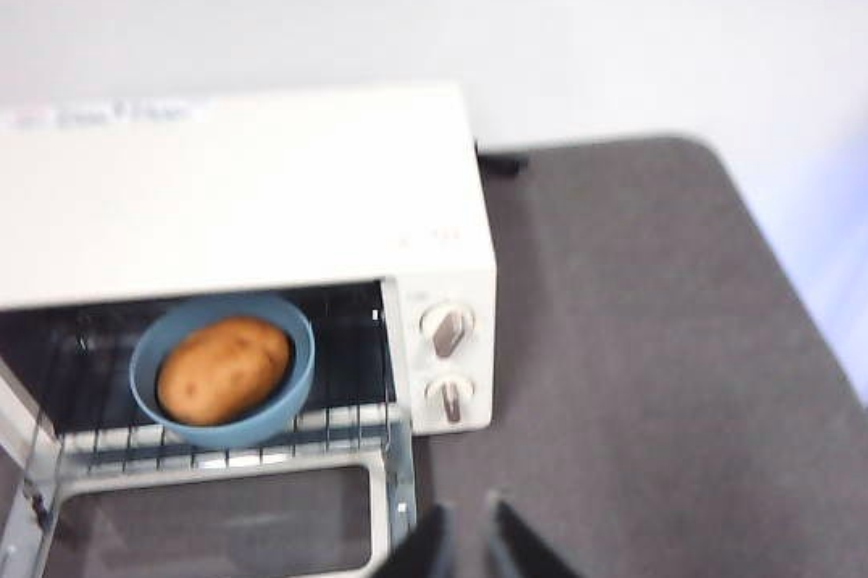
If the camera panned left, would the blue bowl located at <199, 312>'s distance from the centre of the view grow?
No.
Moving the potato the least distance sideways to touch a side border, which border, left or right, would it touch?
Left.
